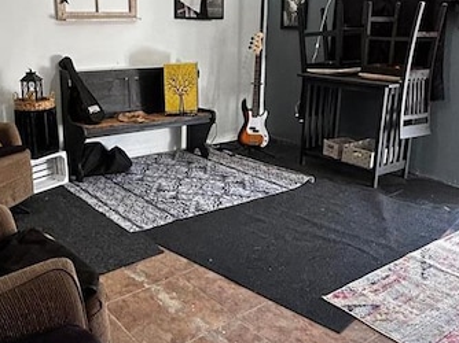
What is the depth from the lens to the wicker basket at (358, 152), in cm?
402.7
